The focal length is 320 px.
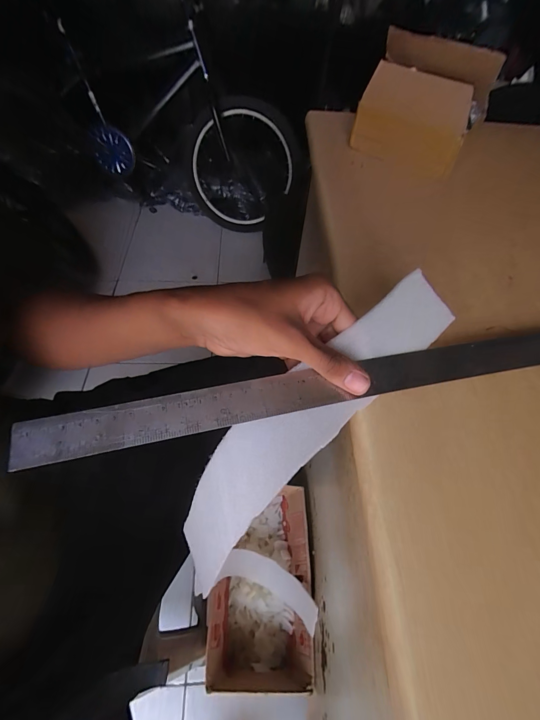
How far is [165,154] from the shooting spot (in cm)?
144.4

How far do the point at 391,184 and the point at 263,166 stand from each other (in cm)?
104.4

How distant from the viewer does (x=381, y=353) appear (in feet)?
0.779

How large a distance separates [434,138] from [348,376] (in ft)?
1.235

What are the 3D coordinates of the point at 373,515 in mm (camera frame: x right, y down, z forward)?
(64, 95, 199)

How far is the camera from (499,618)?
0.170 m

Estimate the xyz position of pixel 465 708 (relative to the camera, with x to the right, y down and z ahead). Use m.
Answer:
(0.090, 0.160, 0.150)

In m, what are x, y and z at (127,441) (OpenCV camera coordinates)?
(-0.087, 0.049, 0.197)

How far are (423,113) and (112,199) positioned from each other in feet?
5.036

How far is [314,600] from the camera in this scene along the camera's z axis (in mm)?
541

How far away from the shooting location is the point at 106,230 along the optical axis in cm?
165.7

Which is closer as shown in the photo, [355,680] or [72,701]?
[72,701]

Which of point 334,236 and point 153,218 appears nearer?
point 334,236

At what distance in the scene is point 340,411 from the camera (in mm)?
214

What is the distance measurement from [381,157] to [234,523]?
0.479 metres

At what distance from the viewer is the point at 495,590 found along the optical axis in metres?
0.177

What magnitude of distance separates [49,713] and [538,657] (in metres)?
0.352

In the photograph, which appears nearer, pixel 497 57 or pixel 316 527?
pixel 497 57

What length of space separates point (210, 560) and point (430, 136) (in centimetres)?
51.5

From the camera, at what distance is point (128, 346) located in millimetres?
256

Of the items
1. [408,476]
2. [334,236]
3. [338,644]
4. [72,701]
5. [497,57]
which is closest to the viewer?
[408,476]

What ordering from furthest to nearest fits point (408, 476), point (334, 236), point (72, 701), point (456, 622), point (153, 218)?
point (153, 218) → point (334, 236) → point (72, 701) → point (408, 476) → point (456, 622)

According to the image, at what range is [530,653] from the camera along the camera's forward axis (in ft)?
0.532
